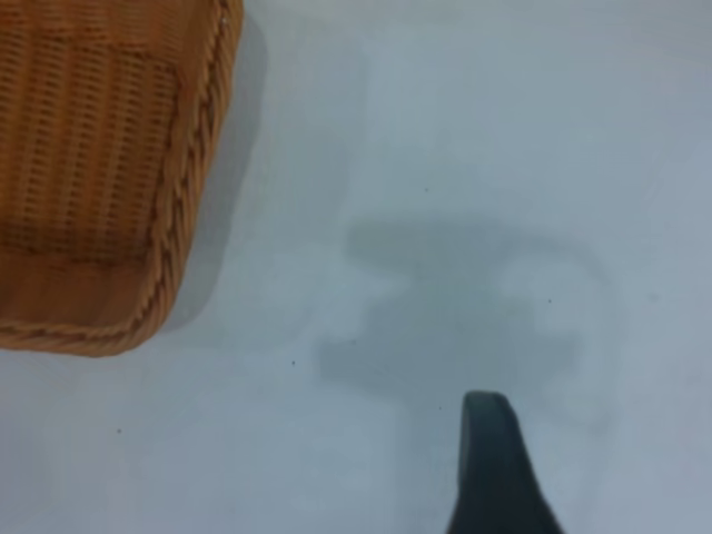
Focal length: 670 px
Hey, which is nearer the camera, pixel [106, 337] or pixel [174, 416]?
Answer:
Pixel [106, 337]
Give the depth of pixel [80, 510] relative to the camera.
Answer:
Approximately 40.3 cm
Depth to pixel [228, 259], please.
Answer:
Approximately 40.7 cm
From the viewpoint of this shot, is pixel [318, 326] under 22 cm away? (yes/no)
Answer:
No
